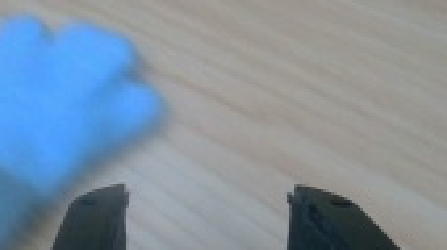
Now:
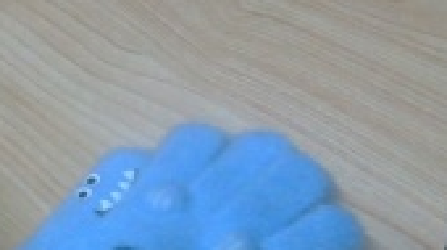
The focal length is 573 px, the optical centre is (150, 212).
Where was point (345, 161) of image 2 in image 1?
[148, 37]
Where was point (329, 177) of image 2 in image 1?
[136, 52]
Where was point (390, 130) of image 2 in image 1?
[187, 7]
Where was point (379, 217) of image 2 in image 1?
[180, 81]
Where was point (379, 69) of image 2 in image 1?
out of view
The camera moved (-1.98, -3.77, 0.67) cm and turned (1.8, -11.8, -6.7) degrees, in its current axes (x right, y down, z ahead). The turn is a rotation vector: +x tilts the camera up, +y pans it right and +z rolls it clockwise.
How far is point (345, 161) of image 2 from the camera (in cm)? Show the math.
Match in image 1: (148, 37)
Lens distortion: small
Corrected for the turn = (148, 37) rotated by (-1.8, 11.8, 6.7) degrees = (287, 60)
Parallax in y = 60 - 161 = -101 px
Pixels from centre = 60 - 212 = -152 px
Depth = (focal length * move down - pixels from centre * move ahead) / parallax = (573 * (-3.77) - (-152) * 0.67) / (-101) = (-2160.21 - (-101.84)) / (-101) = -2058.37 / (-101) = 20.4 cm
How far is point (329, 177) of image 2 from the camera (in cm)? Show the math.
Match in image 1: (136, 52)
Lens distortion: small
Corrected for the turn = (136, 52) rotated by (-1.8, 11.8, 6.7) degrees = (273, 75)
Parallax in y = 75 - 177 = -102 px
Pixels from centre = 75 - 212 = -137 px
Depth = (focal length * move down - pixels from centre * move ahead) / parallax = (573 * (-3.77) - (-137) * 0.67) / (-102) = (-2160.21 - (-91.79)) / (-102) = -2068.42 / (-102) = 20.3 cm
